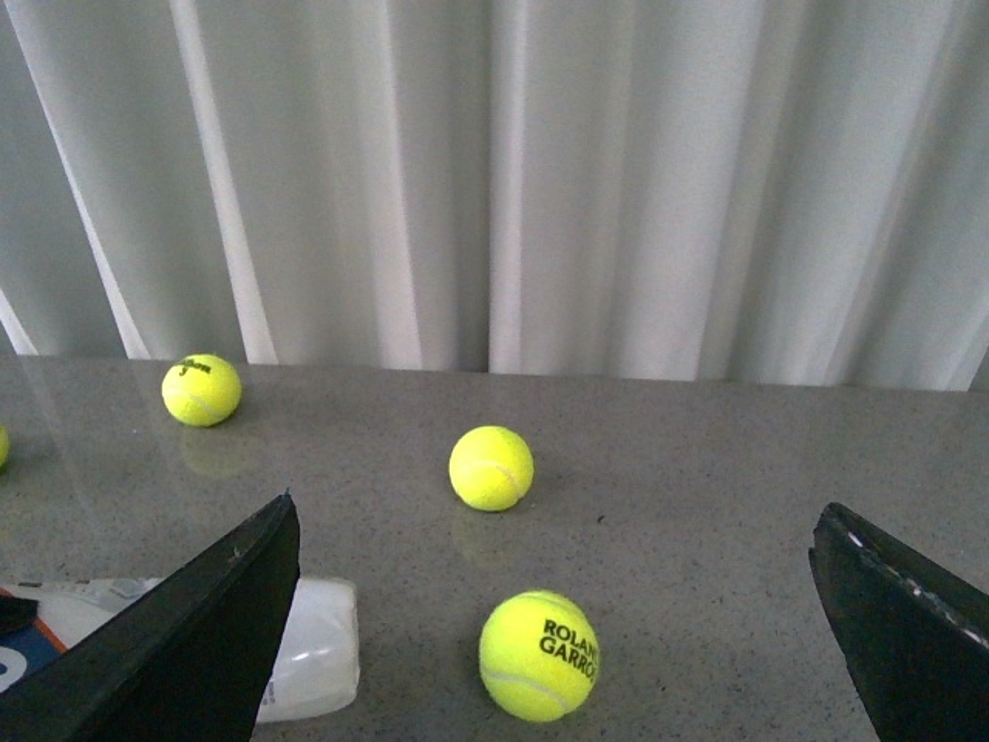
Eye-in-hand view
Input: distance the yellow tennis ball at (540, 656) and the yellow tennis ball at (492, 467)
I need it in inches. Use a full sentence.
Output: The distance separating the yellow tennis ball at (540, 656) and the yellow tennis ball at (492, 467) is roughly 6.6 inches.
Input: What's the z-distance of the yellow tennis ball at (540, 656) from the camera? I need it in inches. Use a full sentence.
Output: The yellow tennis ball at (540, 656) appears at a camera distance of 12.8 inches.
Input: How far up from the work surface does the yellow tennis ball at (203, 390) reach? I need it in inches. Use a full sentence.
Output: As it sits, the yellow tennis ball at (203, 390) is 2.5 inches tall.
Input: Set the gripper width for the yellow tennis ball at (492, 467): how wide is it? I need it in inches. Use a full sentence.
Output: From the image, the width of the yellow tennis ball at (492, 467) is estimated at 2.6 inches.
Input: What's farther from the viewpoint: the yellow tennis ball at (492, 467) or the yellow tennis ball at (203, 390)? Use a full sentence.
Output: Of the yellow tennis ball at (492, 467) and the yellow tennis ball at (203, 390), the more distant from the viewpoint is the yellow tennis ball at (203, 390).
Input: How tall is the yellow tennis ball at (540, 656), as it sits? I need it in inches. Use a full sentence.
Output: The yellow tennis ball at (540, 656) rises 2.4 inches from the work surface.
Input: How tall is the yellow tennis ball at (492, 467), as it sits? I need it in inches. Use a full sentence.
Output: The yellow tennis ball at (492, 467) stands 2.4 inches high.
